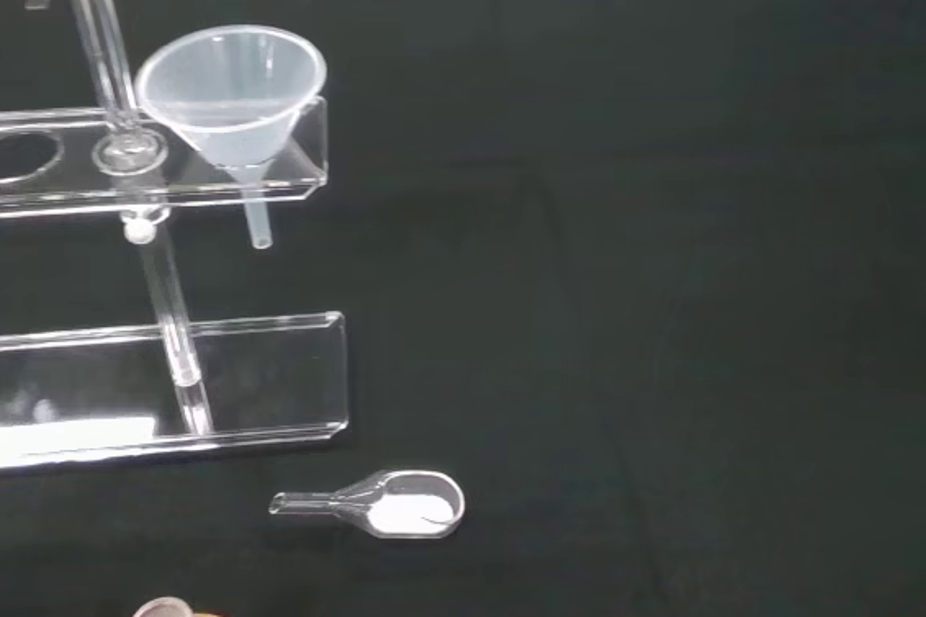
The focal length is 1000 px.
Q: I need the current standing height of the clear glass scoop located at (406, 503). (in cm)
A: 1.6 cm
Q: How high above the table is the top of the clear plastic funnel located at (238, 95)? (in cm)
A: 22.3 cm
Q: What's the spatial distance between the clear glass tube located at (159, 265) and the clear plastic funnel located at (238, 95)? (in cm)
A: 10.8 cm
